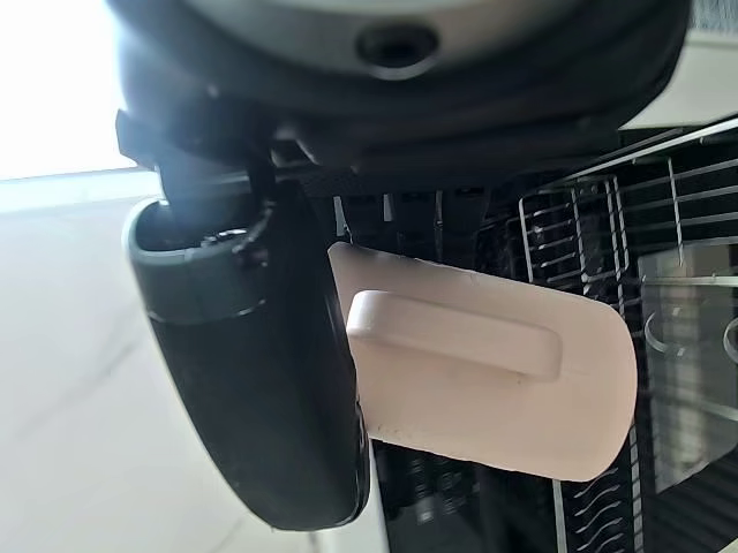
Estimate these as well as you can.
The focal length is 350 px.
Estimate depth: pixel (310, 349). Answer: About 2.4 in
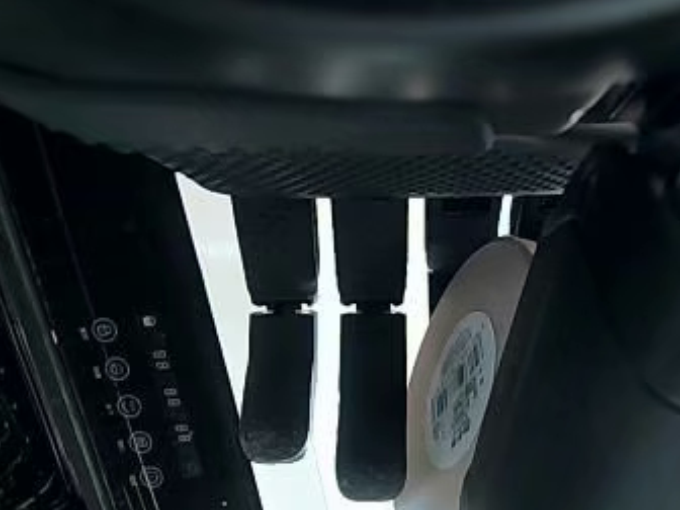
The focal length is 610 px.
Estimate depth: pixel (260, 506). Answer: About 16.4 in
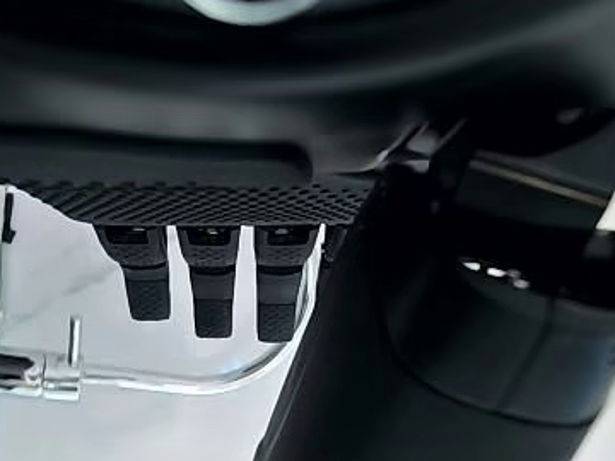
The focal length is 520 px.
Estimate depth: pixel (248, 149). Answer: About 2.5 in
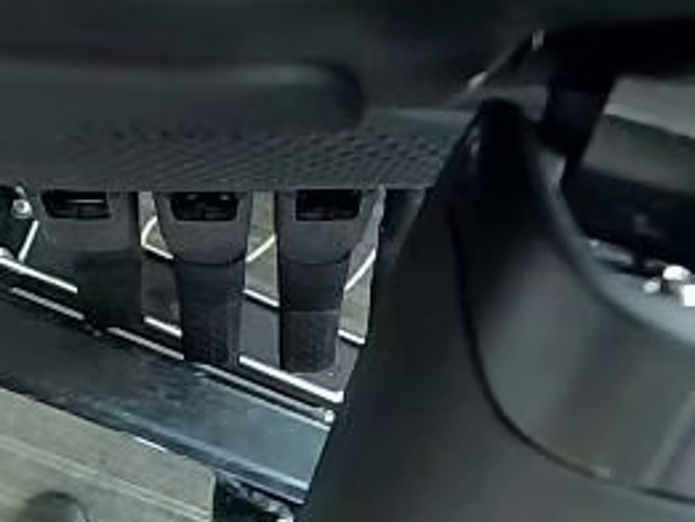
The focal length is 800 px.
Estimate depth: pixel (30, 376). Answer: About 6.3 in
